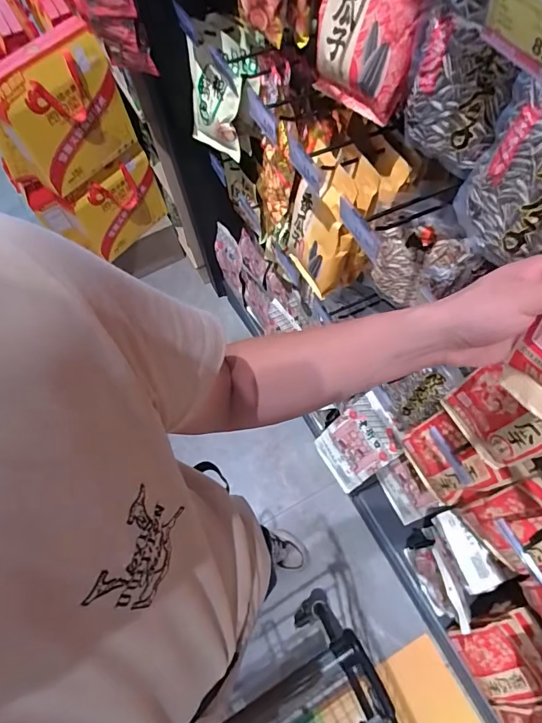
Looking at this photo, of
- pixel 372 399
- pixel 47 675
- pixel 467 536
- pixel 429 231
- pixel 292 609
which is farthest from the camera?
pixel 292 609

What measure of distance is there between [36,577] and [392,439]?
1041mm

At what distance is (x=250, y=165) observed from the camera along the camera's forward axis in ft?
3.675

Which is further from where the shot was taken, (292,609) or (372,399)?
(292,609)

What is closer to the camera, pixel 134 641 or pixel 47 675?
pixel 47 675

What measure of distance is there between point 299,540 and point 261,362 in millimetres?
1123

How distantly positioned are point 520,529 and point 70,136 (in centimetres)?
147.4

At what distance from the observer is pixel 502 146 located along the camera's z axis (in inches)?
18.44

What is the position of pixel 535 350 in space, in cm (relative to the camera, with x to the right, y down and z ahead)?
(19.1, -0.8, 30.8)

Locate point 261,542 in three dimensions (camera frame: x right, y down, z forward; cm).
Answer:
(-1.2, 24.3, 57.2)

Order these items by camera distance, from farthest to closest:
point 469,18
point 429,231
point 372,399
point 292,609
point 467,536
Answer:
1. point 292,609
2. point 372,399
3. point 467,536
4. point 429,231
5. point 469,18

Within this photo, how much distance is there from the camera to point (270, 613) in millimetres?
1281

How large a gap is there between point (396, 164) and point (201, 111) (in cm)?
55.7

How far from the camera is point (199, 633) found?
0.333 metres

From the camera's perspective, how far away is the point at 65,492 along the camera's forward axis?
182mm

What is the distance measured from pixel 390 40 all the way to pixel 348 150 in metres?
0.185

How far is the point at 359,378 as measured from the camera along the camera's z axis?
0.354m

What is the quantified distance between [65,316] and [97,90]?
133.6cm

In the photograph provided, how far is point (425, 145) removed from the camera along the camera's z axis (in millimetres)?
621

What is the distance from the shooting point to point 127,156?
4.645 feet

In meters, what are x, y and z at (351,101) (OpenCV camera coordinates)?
(0.124, -0.396, 0.665)

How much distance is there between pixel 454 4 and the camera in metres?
0.491

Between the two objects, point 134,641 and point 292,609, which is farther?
point 292,609
